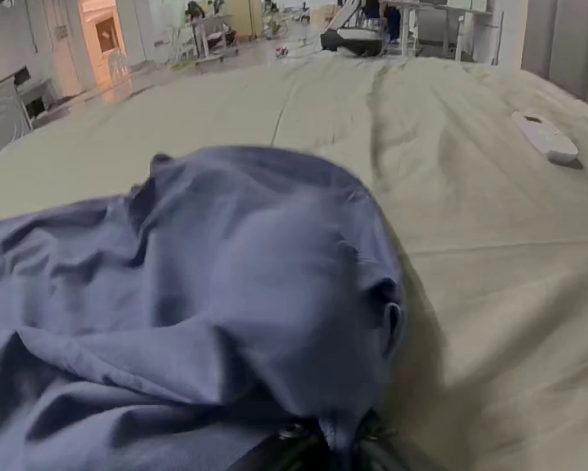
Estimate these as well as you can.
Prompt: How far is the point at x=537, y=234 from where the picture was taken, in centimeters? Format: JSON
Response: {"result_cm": 19}

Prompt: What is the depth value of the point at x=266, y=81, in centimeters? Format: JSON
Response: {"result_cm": 60}

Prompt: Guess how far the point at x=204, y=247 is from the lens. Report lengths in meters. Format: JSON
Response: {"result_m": 0.18}

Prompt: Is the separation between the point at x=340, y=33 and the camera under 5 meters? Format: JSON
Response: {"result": true}

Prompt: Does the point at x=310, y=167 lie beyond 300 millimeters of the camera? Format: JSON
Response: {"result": false}

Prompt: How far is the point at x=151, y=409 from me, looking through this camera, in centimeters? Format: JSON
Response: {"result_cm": 12}

